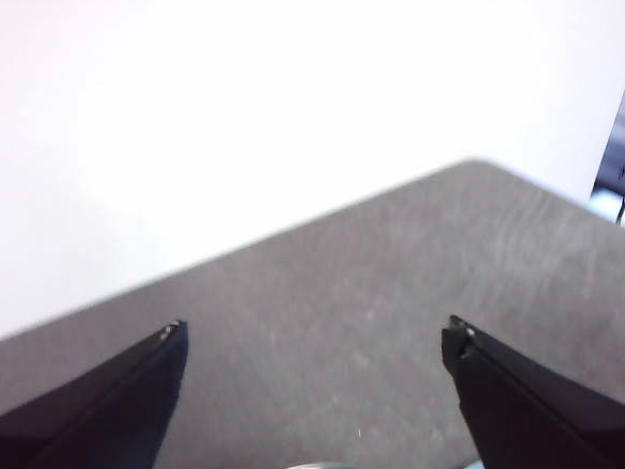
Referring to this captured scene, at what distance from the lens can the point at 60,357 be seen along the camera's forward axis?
71.6 cm

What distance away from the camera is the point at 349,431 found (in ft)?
2.00

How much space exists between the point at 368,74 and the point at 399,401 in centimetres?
57.3

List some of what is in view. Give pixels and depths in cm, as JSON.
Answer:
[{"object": "bare dark grey desk", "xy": [373, 288], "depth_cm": 83.0}]

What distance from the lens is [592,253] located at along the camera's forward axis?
89.3 cm

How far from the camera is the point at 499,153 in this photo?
50.08 inches

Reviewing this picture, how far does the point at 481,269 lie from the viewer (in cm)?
86.5

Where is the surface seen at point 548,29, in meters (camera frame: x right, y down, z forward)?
(0.547, -0.476, 1.127)

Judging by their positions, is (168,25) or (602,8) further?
(602,8)

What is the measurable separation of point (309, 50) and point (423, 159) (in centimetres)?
42.9

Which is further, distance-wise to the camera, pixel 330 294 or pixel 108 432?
pixel 330 294

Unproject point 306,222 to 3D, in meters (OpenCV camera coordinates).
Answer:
(-0.013, -0.024, 0.993)

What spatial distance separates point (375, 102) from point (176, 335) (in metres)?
0.88

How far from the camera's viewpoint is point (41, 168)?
0.66m

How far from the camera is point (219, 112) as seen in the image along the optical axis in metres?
0.76

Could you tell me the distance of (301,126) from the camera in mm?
868

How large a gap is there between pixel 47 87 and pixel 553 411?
2.230ft
